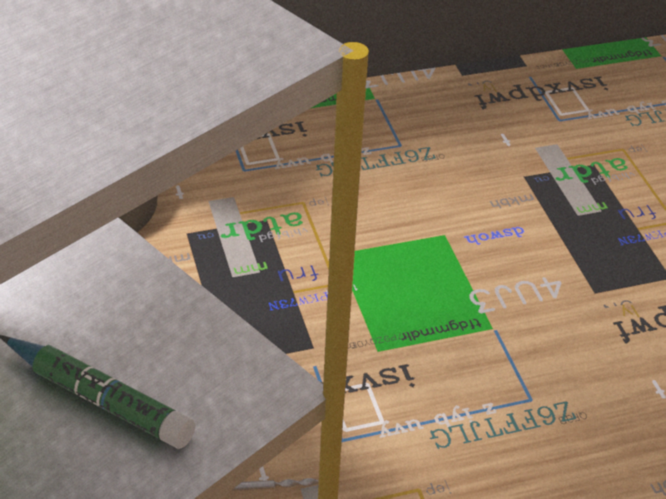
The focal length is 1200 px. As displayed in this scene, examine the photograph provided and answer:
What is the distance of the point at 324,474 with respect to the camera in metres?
0.57

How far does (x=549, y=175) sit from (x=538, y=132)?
2.13 inches

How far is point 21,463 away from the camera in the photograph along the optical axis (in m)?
0.50

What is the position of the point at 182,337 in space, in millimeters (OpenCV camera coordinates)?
(-70, 41, 556)

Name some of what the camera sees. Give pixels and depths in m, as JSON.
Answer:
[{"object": "marker", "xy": [106, 392], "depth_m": 0.515}]

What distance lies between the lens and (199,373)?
541 millimetres

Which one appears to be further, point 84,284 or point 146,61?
point 84,284

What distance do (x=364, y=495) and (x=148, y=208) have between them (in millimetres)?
285

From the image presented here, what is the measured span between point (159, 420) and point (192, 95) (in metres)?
0.17

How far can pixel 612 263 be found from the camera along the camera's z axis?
88.7 centimetres

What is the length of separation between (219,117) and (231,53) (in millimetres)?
35

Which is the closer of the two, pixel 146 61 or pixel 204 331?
pixel 146 61

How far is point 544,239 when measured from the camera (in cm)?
90.3

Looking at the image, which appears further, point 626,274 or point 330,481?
point 626,274

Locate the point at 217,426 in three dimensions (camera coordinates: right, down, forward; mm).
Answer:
(-50, 77, 520)

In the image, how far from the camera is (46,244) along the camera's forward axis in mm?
347

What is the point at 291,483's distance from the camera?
2.405 ft

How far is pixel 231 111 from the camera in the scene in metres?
0.38
